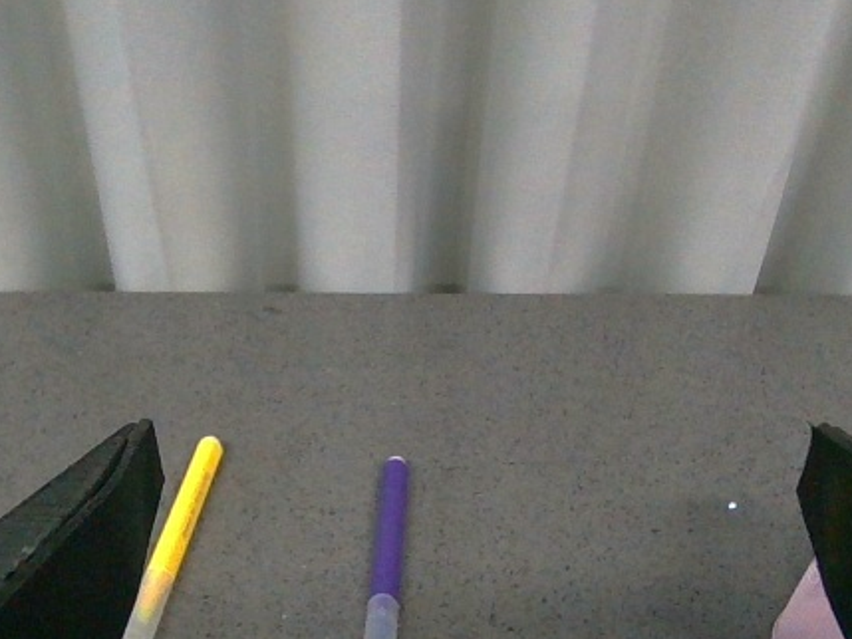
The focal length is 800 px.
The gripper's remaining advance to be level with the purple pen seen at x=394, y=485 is 25.8 centimetres.
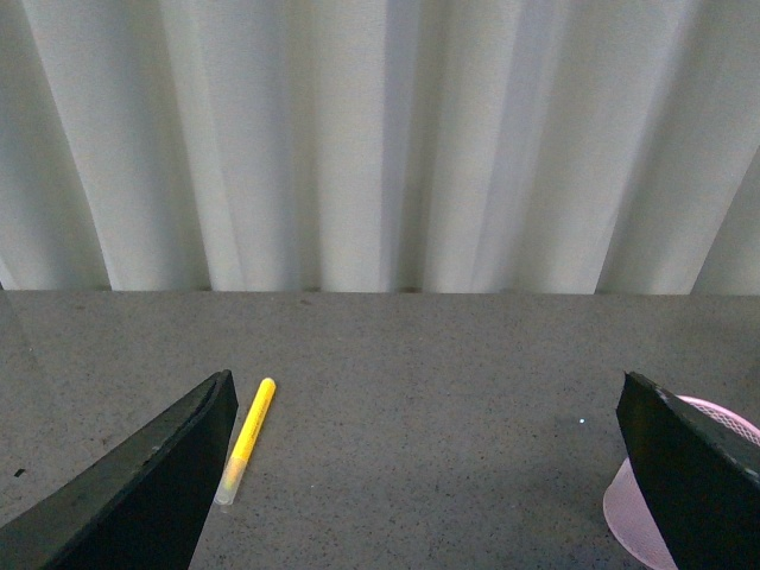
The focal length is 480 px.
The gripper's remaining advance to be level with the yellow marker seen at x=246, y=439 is 21.3 centimetres.
